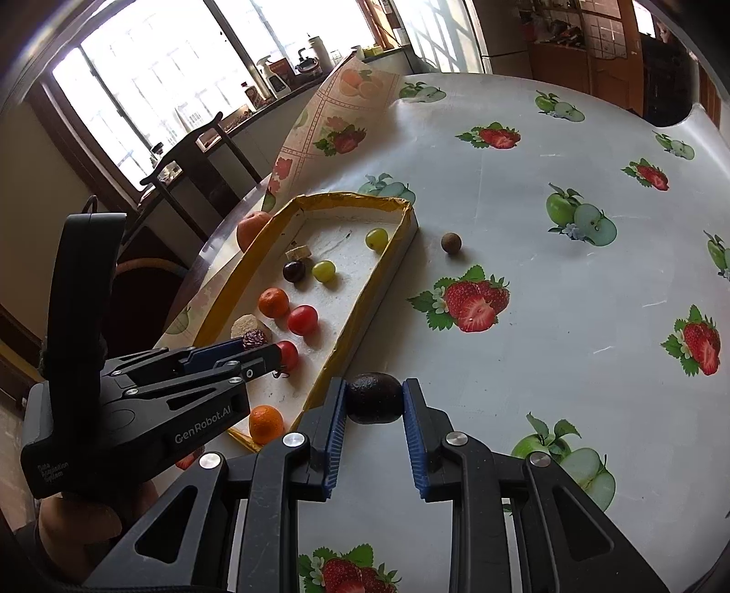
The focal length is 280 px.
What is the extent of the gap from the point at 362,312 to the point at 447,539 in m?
0.198

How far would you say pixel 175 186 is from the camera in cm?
90.9

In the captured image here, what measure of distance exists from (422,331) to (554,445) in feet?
0.495

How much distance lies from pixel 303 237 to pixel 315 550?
37.4cm

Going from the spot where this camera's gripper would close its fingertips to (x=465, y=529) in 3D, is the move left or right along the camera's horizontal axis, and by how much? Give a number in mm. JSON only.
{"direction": "right", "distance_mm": 19}

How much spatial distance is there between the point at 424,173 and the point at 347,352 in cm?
26.0

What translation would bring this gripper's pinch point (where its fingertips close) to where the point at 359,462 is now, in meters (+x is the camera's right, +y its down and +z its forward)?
(-0.011, 0.082, 0.073)

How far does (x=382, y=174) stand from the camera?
1.215 feet

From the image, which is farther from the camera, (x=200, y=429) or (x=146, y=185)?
(x=146, y=185)

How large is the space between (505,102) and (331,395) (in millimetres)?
515

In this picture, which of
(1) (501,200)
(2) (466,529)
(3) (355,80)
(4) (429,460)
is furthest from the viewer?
(3) (355,80)

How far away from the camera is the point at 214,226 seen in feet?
3.638

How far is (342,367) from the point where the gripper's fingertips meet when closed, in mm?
115

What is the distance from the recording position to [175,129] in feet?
2.737

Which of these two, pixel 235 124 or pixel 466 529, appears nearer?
pixel 466 529

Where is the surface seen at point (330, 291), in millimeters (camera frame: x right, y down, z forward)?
(-47, -26, 314)

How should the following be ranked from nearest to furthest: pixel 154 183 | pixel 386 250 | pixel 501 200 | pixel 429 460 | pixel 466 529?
pixel 466 529
pixel 429 460
pixel 386 250
pixel 501 200
pixel 154 183

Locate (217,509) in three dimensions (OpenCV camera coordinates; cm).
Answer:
(-4.0, 5.1, 5.1)

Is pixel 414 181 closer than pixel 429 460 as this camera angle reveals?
No

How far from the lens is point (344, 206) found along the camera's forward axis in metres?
0.353

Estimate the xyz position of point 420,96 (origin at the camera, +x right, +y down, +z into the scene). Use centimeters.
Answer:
(8.9, -40.3, 39.9)

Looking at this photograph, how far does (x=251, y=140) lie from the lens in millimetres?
1047

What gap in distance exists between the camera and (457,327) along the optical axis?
241mm

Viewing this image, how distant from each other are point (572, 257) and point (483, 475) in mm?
261

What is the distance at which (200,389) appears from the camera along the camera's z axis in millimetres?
106

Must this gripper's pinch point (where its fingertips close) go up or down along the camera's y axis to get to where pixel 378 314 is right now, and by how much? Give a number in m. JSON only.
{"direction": "up", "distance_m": 0.035}

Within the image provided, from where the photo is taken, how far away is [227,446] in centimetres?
25.1
